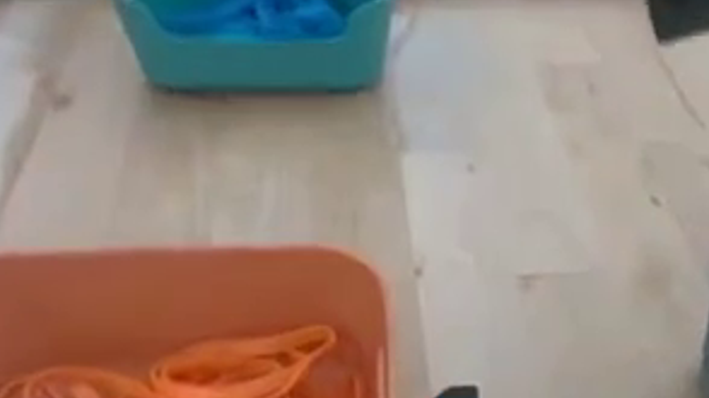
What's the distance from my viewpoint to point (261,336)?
31.0 cm.
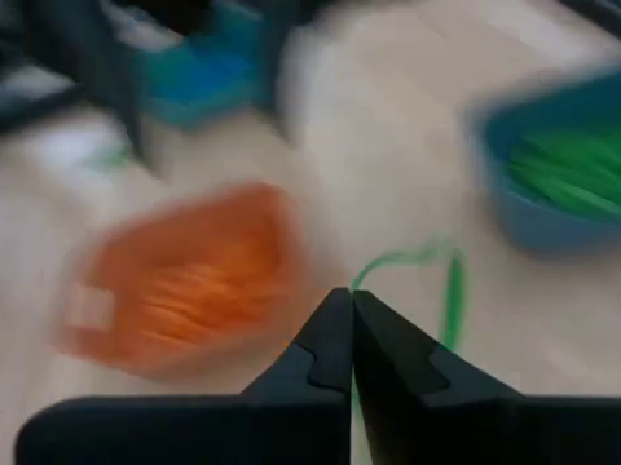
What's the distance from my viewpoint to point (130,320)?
31.0 cm.
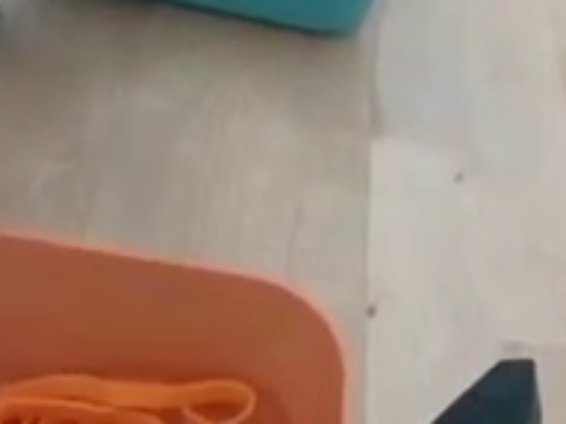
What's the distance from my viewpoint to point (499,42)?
45.9 cm.
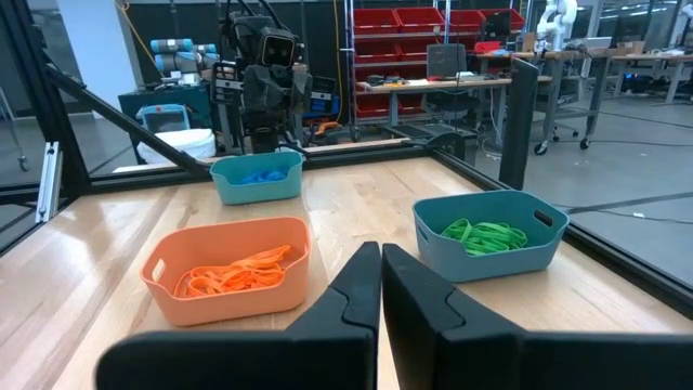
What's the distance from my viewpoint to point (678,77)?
493.8 cm.
